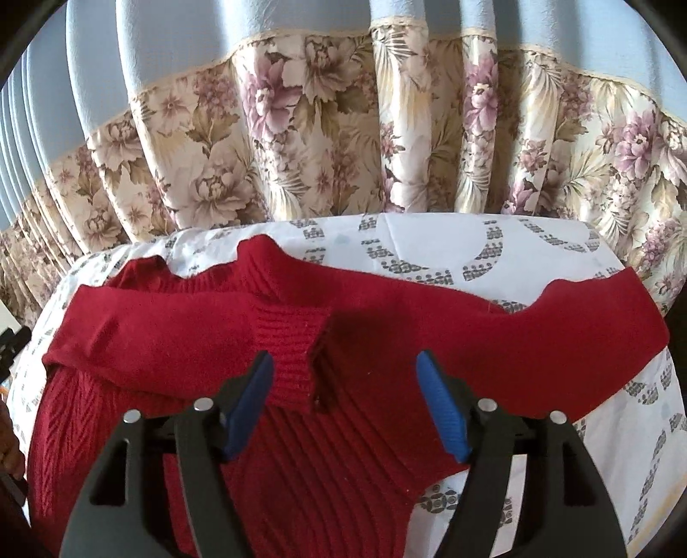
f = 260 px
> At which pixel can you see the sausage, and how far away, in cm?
I don't see the sausage anywhere in the frame.
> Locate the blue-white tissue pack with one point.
This image doesn't seem to have a blue-white tissue pack in it.
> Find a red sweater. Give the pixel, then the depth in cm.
(301, 344), 16.1 cm
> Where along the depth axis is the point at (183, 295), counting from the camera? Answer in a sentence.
Along the camera's viewing axis, the point at (183, 295) is 21.5 cm out.
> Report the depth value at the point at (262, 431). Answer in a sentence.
Measured from the camera, the point at (262, 431) is 13.4 cm away.
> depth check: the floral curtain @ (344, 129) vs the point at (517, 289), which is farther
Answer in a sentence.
Of the floral curtain @ (344, 129) and the point at (517, 289), the one with the larger depth is the floral curtain @ (344, 129).
